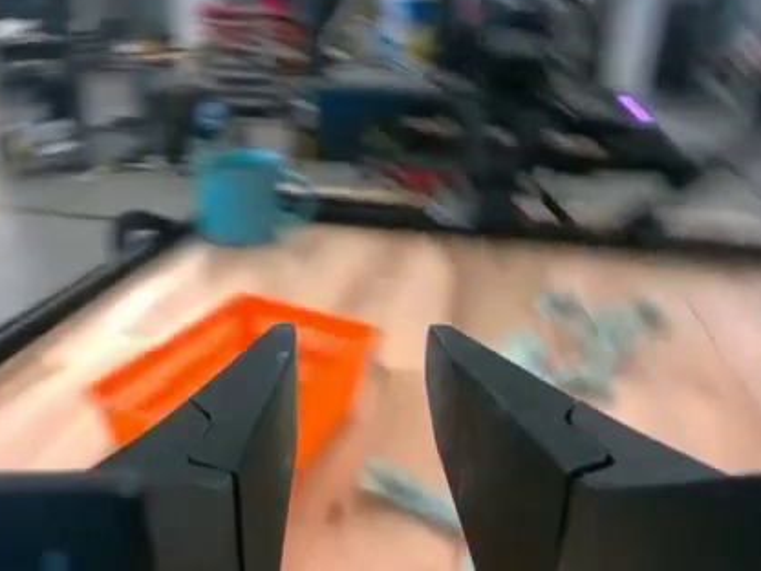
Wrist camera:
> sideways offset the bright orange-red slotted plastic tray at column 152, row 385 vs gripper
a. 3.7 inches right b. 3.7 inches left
b
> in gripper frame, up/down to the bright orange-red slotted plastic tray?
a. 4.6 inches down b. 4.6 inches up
a
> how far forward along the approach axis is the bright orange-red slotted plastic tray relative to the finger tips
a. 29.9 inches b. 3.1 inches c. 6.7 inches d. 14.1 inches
c
